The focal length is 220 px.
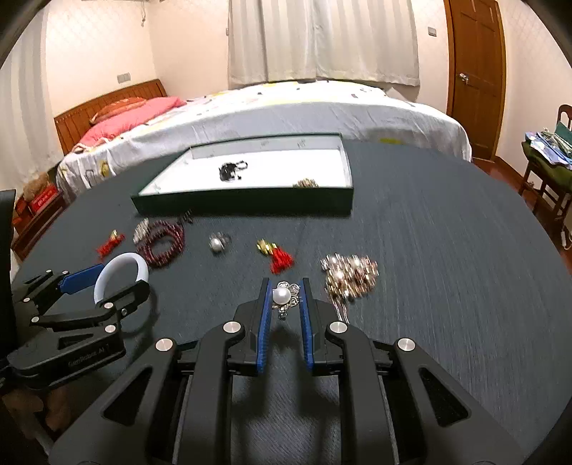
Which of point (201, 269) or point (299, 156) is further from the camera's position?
point (299, 156)

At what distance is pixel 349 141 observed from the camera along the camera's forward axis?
48.6 cm

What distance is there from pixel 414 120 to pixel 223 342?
64.4 centimetres

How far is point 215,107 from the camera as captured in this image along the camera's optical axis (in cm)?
80.8

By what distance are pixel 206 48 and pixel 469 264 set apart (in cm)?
241.8

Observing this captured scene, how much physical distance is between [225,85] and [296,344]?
2248mm

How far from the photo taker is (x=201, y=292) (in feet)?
0.614

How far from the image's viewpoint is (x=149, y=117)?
1.160 metres

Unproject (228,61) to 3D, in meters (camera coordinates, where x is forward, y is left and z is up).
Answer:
(1.562, 0.535, 1.583)

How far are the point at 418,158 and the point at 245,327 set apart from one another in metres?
0.469

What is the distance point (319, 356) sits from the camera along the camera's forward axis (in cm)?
6.7

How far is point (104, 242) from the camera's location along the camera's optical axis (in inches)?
10.41

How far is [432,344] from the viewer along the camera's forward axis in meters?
0.123

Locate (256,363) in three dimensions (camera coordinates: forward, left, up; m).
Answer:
(0.063, 0.010, -0.044)

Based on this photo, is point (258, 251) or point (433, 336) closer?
point (433, 336)

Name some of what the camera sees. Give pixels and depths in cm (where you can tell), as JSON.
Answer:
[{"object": "pearl brooch", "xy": [284, 296], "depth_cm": 12.4}, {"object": "pearl cluster necklace", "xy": [350, 277]}]

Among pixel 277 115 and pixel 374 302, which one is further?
pixel 277 115

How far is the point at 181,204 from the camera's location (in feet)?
0.918
